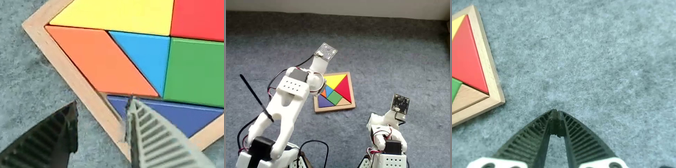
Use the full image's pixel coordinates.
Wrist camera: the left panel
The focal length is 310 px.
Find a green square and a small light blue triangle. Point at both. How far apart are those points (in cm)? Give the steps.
Green square: at (200, 71), depth: about 16.9 cm
Small light blue triangle: at (146, 52), depth: about 17.2 cm
Gap in the image plane: about 3.1 cm
Depth gap = 17.2 - 16.9 = 0.3 cm
Distance = sqrt(gap in the image plane^2 + depth gap^2) = sqrt(3.1^2 + 0.3^2) = 3.1 cm
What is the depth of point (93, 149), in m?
0.190
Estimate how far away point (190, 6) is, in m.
0.168
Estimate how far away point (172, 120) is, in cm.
17.5
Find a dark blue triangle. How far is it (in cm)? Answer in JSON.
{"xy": [184, 115], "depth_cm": 17.3}
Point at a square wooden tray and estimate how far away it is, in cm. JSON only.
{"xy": [37, 27], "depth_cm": 17.9}
